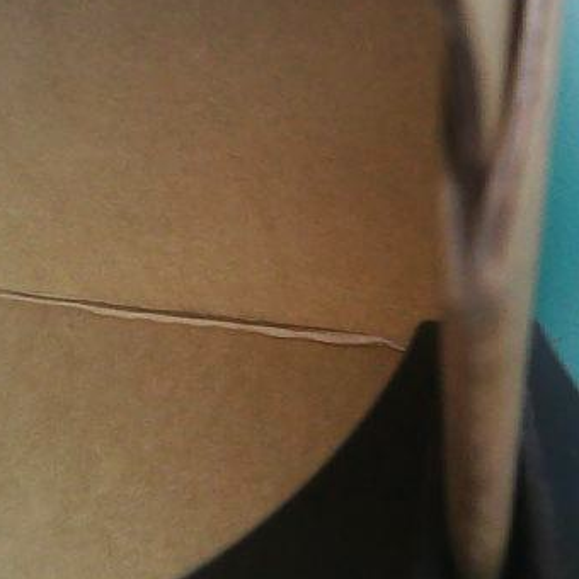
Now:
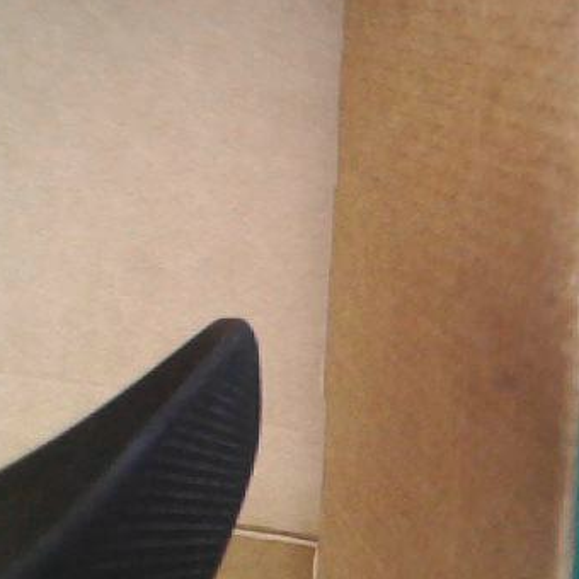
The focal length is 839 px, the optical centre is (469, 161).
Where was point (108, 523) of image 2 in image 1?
on the gripper
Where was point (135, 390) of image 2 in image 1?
on the gripper
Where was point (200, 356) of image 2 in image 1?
on the gripper
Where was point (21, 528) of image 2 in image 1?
on the gripper
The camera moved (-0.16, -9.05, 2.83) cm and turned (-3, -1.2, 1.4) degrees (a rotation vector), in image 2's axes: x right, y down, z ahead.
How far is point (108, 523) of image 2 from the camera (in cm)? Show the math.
In image 1: it moves with the camera, so can't triangulate
Depth by eye ~ 7.6 cm
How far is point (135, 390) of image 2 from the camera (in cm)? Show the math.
In image 1: it moves with the camera, so can't triangulate
Depth by eye ~ 9.6 cm
